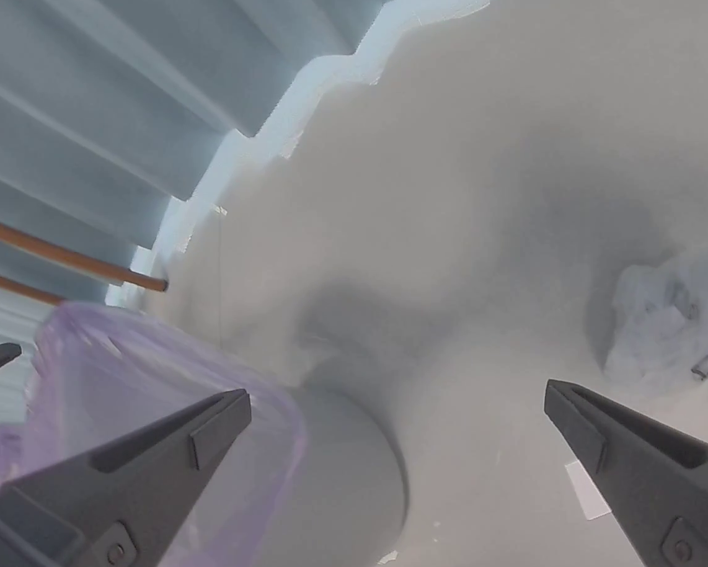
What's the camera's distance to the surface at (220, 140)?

Approximately 0.589 m

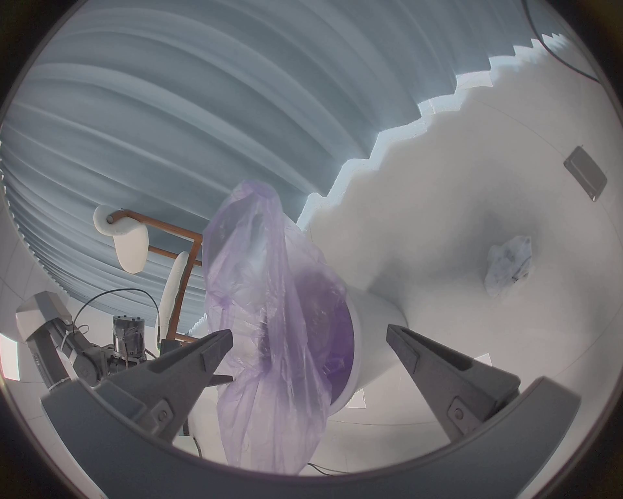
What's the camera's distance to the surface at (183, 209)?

Approximately 0.619 m

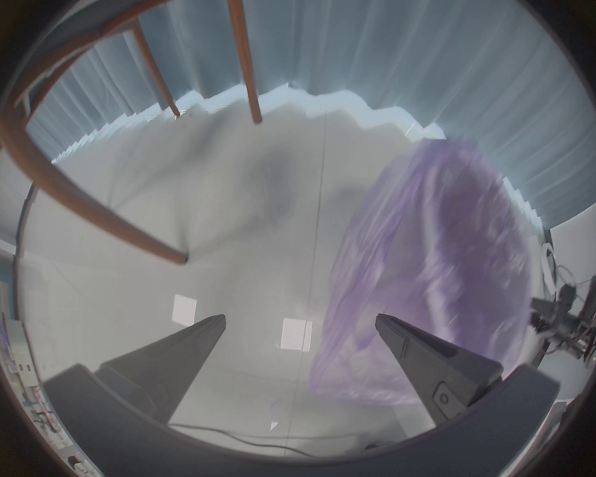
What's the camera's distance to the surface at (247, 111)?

Approximately 0.410 m

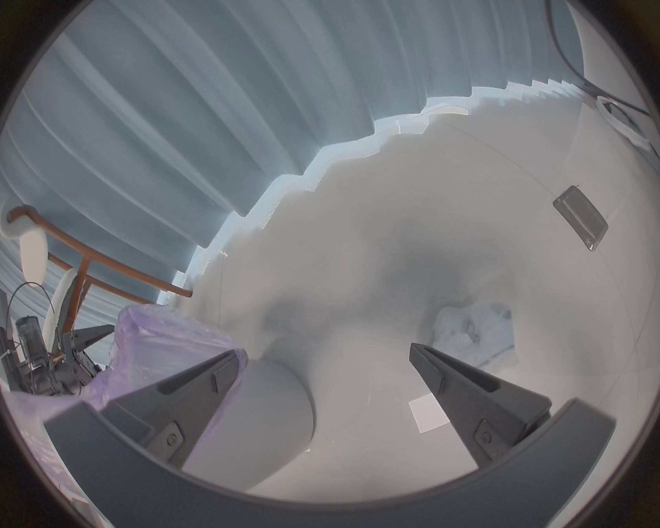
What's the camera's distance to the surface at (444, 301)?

Approximately 0.219 m

